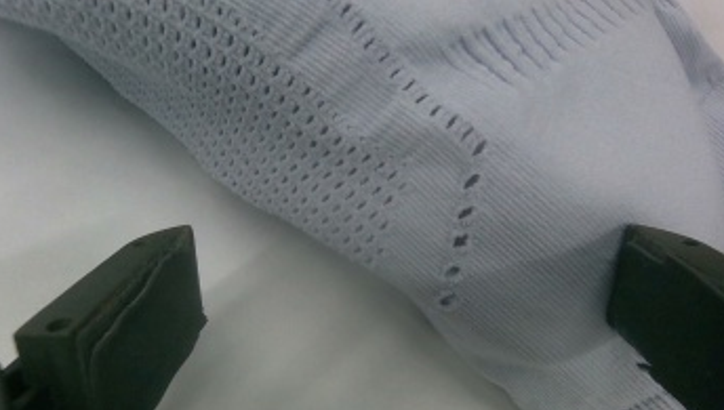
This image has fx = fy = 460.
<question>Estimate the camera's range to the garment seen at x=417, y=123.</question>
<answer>~82 mm.</answer>
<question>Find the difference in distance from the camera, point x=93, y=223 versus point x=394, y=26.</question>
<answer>~37 mm.</answer>
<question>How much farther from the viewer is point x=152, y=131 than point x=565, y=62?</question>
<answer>~38 mm.</answer>
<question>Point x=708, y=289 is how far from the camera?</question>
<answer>~68 mm.</answer>
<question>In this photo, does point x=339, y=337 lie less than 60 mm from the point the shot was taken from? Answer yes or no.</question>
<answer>No.</answer>
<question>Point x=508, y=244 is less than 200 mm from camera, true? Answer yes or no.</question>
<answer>Yes.</answer>
